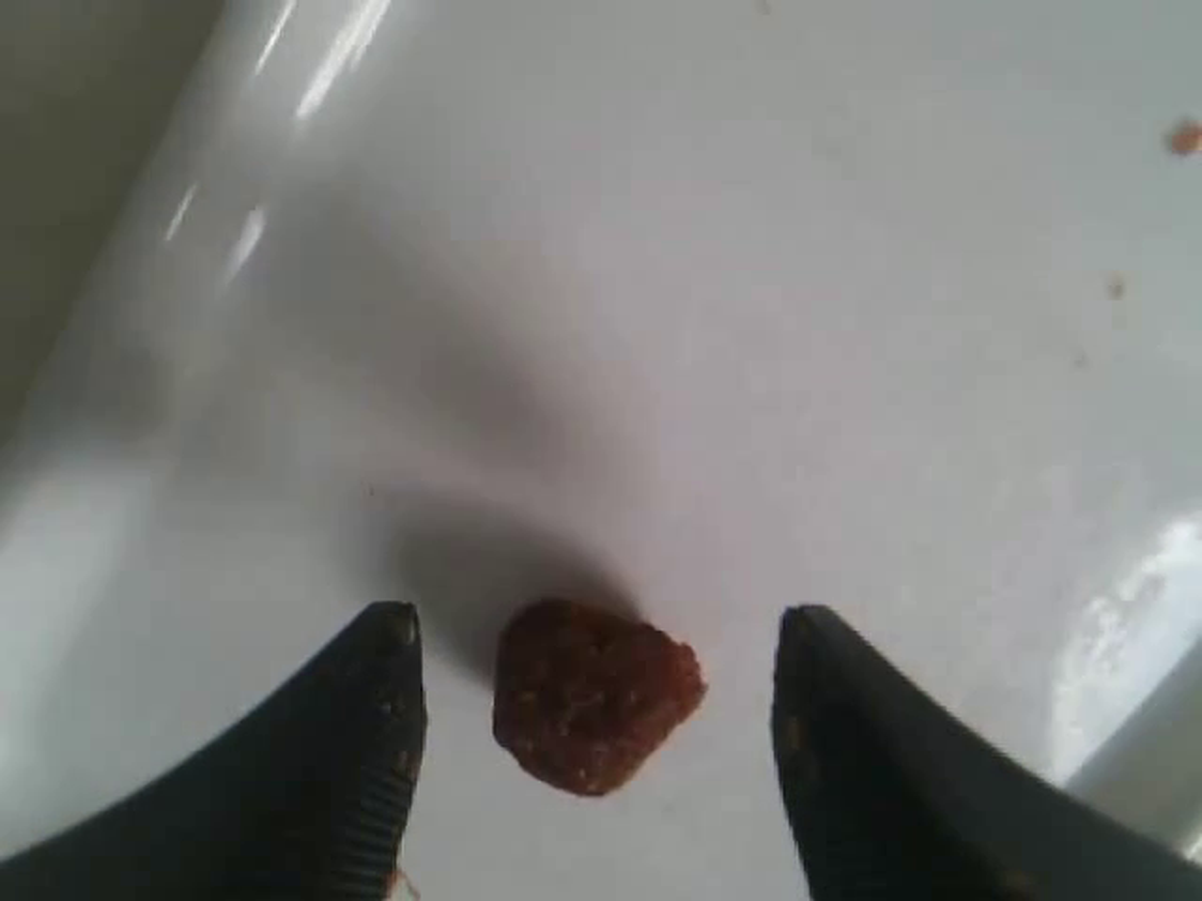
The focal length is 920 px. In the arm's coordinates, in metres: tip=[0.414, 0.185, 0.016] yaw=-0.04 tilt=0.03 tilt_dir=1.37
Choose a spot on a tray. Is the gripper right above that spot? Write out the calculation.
Tray: at (752, 282)
Going straight down, the gripper lands at: (604, 561)
Gap right in the image ≈ 0.021 m
Gap up in the image ≈ 0.045 m
Image right, in the arm's axes = (cos(yaw), sin(yaw)) = (cos(-0.04), sin(-0.04)) = (0.999, -0.040)
Image up, in the arm's axes = (-sin(yaw), cos(yaw)) = (0.040, 0.999)
Move = gap right × image right + gap up × image up = 0.021 × (0.999, -0.040) + 0.045 × (0.040, 0.999) = (0.023, 0.044) m
Goal = tip + move = (0.414, 0.185) + (0.023, 0.044) = (0.437, 0.229) m
Distance to move = √(0.023² + 0.044²) = 0.050 m
Lined up (within 0.02 m)? 0.050 ≥ 0.02, so no
